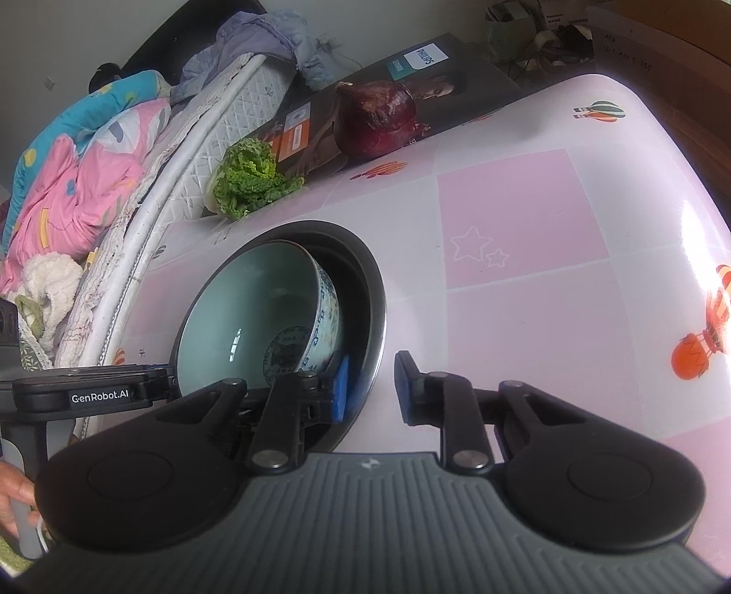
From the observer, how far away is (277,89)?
1146 millimetres

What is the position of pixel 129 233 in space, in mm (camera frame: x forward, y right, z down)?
(530, -458, -87)

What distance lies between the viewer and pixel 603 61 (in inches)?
21.42

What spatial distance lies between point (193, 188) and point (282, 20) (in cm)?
85.8

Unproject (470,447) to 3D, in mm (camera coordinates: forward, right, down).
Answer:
(60, 20, 33)

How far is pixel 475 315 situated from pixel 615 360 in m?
0.080

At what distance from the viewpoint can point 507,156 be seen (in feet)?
0.743

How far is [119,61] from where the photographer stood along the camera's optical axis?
1.202m

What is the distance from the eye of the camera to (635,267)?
0.145 meters

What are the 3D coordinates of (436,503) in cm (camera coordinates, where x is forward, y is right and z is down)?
(4.5, 1.0, 3.6)

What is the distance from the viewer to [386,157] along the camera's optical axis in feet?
1.129

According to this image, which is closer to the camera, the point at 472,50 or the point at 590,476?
the point at 590,476

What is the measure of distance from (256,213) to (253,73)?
0.916 m

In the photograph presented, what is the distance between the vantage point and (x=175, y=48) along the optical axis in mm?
1188

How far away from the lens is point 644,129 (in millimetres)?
195

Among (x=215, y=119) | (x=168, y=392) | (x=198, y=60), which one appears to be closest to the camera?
(x=168, y=392)

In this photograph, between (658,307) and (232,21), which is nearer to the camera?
(658,307)

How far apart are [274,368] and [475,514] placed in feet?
0.530

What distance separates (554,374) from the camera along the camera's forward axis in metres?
0.143

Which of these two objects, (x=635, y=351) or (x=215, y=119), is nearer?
(x=635, y=351)

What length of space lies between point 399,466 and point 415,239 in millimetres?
184

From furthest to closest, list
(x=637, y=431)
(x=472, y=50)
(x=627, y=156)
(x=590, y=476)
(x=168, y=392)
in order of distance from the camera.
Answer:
(x=472, y=50) > (x=627, y=156) > (x=168, y=392) > (x=637, y=431) > (x=590, y=476)

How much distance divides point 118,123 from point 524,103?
3.368 ft
